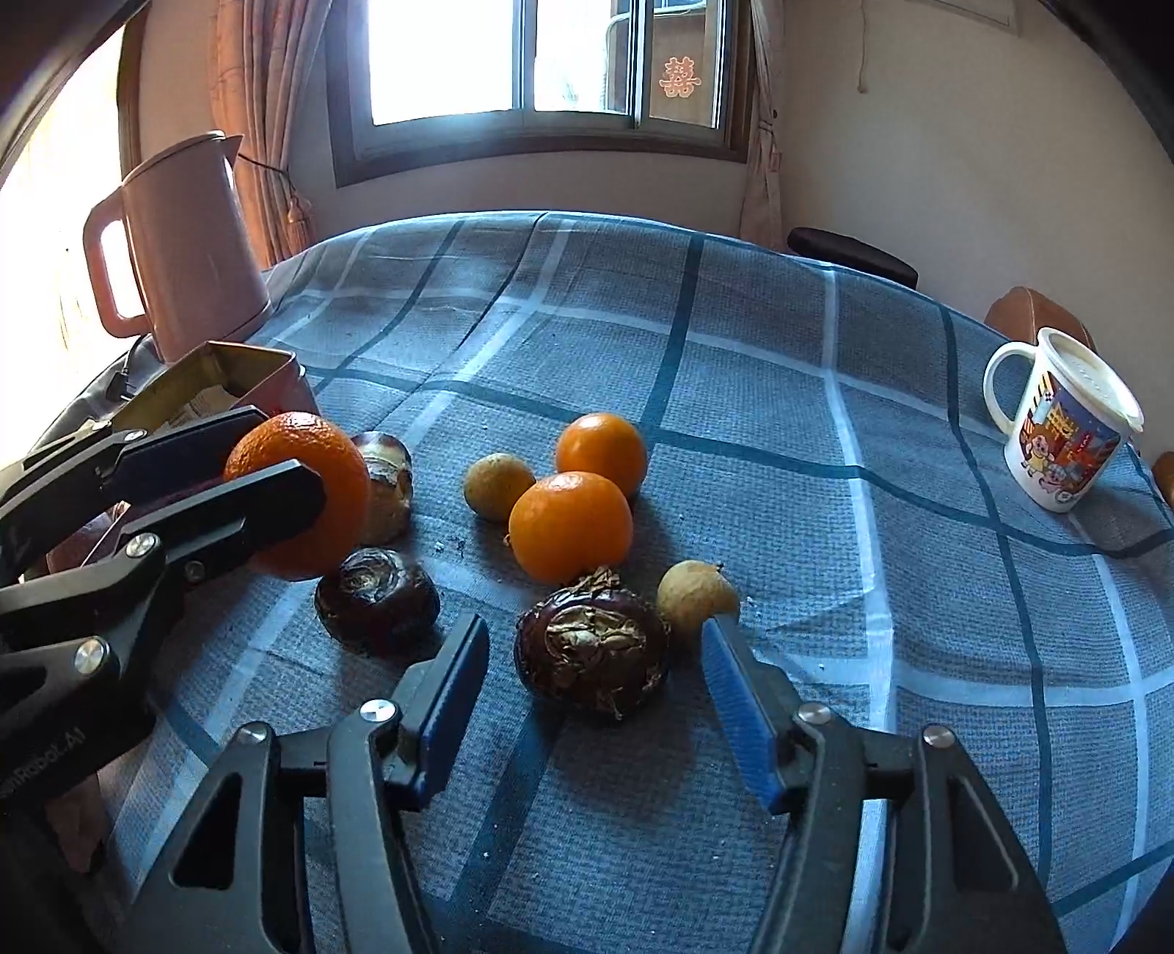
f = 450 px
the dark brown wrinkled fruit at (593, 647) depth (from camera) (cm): 10.8
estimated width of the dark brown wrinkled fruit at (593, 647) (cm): 4.0
